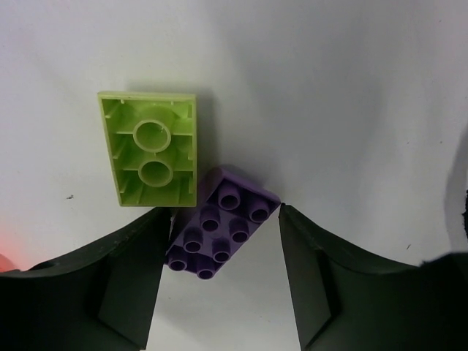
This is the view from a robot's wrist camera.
If this image were projected onto a see-through screen, is the lime green brick located at [150, 128] on the left or right for viewers on the projector's side? Answer: Left
Assuming grippers parked at each side edge of the image and the closer one picks things up, will the right gripper pick up the lime green brick located at [150, 128]? Answer: No
